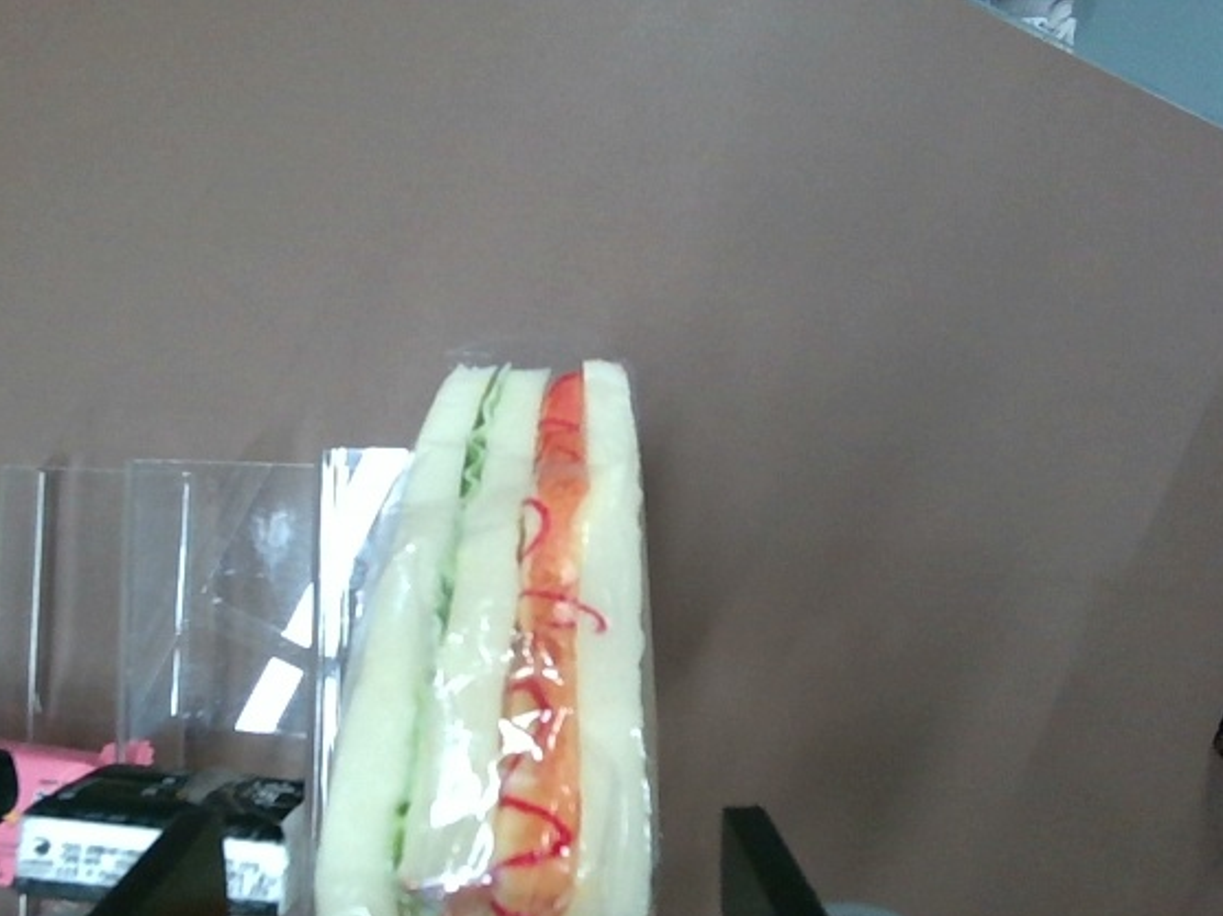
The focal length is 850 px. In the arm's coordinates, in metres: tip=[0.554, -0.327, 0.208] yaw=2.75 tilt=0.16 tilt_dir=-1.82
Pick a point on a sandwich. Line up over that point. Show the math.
Sandwich: pixel (495, 704)
Where the gripper would land: (481, 816)
Error right in the image ≈ 0.003 m
Error up in the image ≈ 0.023 m
Image right, in the arm's axes = (cos(yaw), sin(yaw)) = (cos(2.75), sin(2.75)) = (-0.924, 0.382)
Image up, in the arm's axes = (-sin(yaw), cos(yaw)) = (-0.382, -0.924)
Move = error right × image right + error up × image up = 0.003 × (-0.924, 0.382) + 0.023 × (-0.382, -0.924) = (-0.012, -0.020) m
New position = tip + move = (0.554, -0.327) + (-0.012, -0.020) = (0.542, -0.347) m
Length of the move = √((-0.012)² + (-0.020)²) = 0.023 m
Already lined up (within 0.02 m)? 0.023 ≥ 0.02, so no
